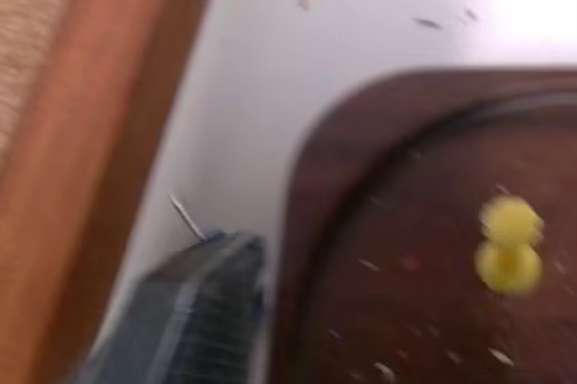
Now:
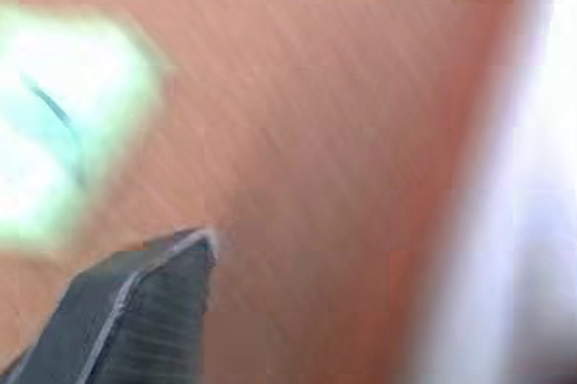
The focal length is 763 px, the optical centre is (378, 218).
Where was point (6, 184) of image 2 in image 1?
out of view
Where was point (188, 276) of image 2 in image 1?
on the gripper
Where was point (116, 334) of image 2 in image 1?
on the gripper
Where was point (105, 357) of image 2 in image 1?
on the gripper
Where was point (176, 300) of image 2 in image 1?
on the gripper
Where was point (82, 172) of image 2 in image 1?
out of view
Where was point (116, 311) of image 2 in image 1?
on the gripper
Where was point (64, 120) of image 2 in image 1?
out of view
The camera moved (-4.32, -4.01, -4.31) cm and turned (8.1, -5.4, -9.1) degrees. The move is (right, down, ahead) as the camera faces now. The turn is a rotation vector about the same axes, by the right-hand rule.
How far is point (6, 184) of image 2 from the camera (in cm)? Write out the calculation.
Match in image 1: out of view, so can't triangulate
Depth by eye ~ 21.3 cm
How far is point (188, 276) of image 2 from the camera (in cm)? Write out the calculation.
Match in image 1: it moves with the camera, so can't triangulate
Depth by eye ~ 9.2 cm
